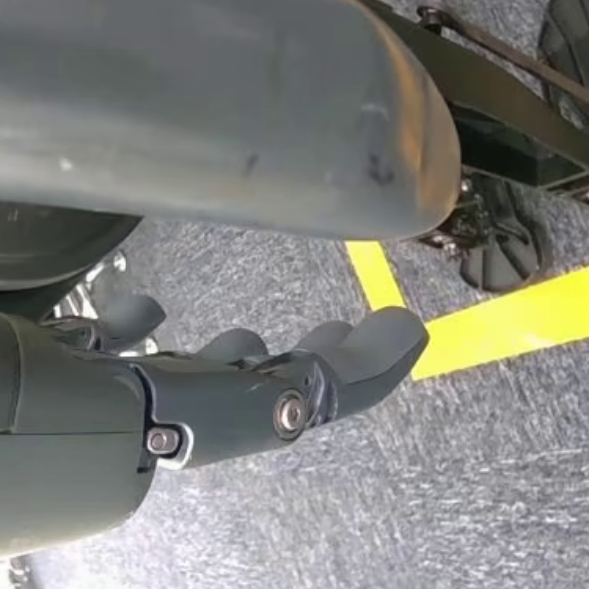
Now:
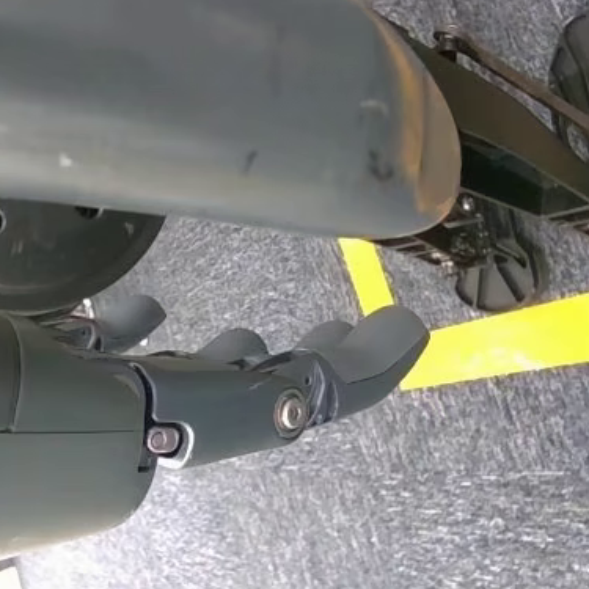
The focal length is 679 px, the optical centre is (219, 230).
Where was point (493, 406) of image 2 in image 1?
[507, 387]
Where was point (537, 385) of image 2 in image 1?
[549, 363]
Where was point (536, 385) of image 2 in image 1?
[547, 363]
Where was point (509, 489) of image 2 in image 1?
[528, 471]
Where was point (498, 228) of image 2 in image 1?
[498, 208]
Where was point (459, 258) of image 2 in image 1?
[461, 239]
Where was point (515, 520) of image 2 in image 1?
[537, 503]
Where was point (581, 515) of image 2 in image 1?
out of view
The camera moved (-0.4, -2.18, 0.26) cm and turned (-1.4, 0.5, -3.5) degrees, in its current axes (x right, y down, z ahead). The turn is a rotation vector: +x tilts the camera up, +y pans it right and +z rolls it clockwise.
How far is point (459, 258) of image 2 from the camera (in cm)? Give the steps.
In image 1: (461, 239)
Lens distortion: small
With the camera's turn undone = (461, 239) rotated by (1.4, -0.5, 3.5) degrees = (454, 237)
Shift in y = 237 - 258 = -21 px
Pixels from centre = 237 - 230 = 7 px
Depth = (focal length × move down - pixels from centre × move ahead) / shift = (679 × (-2.18) - 7 × 0.26) / (-21) = (-1480.22 - 1.82) / (-21) = -1482.04 / (-21) = 70.6 cm
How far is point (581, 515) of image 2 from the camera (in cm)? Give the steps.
In image 1: out of view, so can't triangulate
Depth by eye ≈ 70.3 cm
